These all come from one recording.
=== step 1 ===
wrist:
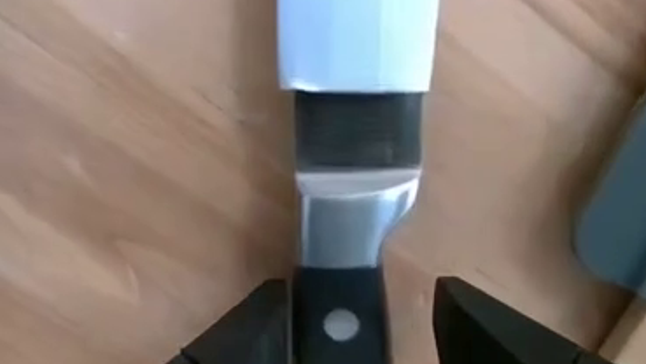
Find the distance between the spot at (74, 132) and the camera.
0.105 meters
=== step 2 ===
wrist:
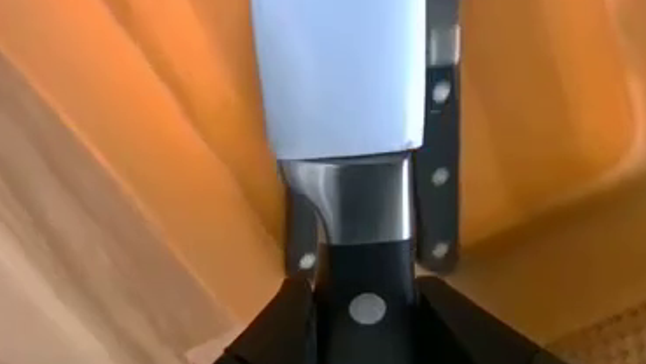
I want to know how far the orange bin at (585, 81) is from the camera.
0.238 meters
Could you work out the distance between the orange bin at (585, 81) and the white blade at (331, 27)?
0.188 meters
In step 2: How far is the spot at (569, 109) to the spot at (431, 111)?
0.067 meters
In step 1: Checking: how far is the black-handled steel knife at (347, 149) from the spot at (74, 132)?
0.052 meters
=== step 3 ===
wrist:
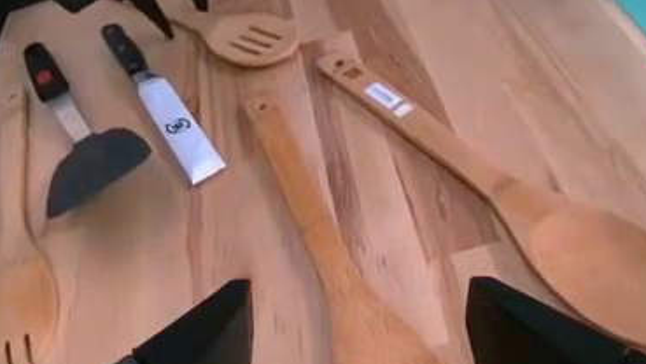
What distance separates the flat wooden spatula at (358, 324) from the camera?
0.303 meters
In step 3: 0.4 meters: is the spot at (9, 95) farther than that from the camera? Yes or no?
yes
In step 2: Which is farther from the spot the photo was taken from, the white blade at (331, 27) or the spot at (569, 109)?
the spot at (569, 109)
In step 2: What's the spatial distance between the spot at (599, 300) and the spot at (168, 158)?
0.181 meters
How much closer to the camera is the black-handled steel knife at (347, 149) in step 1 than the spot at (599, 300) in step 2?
0.126 meters
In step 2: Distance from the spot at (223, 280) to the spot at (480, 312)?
0.198 meters
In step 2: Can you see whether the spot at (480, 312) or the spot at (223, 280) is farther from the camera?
the spot at (223, 280)
